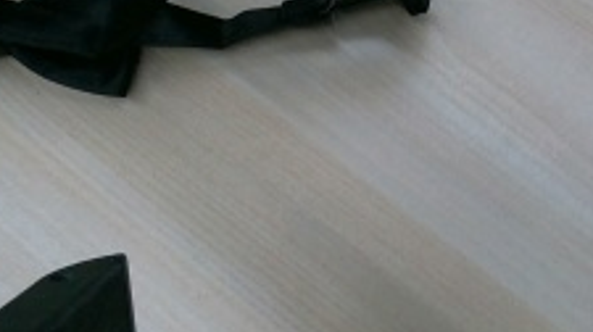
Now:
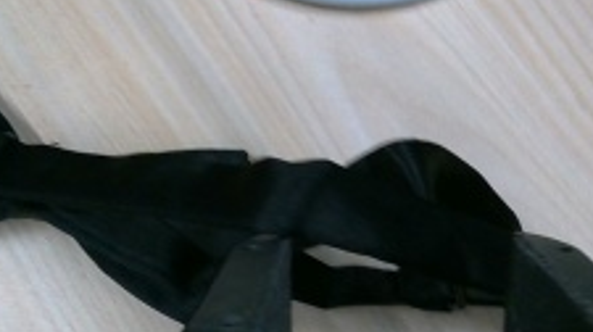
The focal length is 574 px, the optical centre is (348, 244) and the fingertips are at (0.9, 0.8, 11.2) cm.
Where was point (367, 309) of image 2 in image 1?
[267, 47]
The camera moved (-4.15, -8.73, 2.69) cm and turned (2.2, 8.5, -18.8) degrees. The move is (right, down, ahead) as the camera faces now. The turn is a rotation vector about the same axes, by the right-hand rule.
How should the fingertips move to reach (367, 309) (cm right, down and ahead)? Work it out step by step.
Match in image 1: (267, 47)
Lens distortion: small
With the camera's turn undone = (267, 47) rotated by (-2.2, -8.5, 18.8) degrees = (247, 37)
Parallax in y = 37 - 309 = -272 px
Pixels from centre = 37 - 244 = -207 px
Depth = (focal length × move down - pixels from centre × move ahead) / parallax = (574 × (-8.73) - (-207) × 2.69) / (-272) = (-5011.02 - (-556.83)) / (-272) = -4454.19 / (-272) = 16.4 cm
Right of the camera = (x - centre x) × depth / focal length = (367 - 348) × 16.4 / 574 = 0.5 cm
Down from the camera = (y - centre y) × depth / focal length = (309 - 244) × 16.4 / 574 = 1.9 cm
Offset = (right, down, depth) - fingertips = (0.5, 1.9, 16.4) - (0.9, 0.8, 11.2) = (-0.4, 1.1, 5.2) cm
Would the fingertips close on that exact spot? no
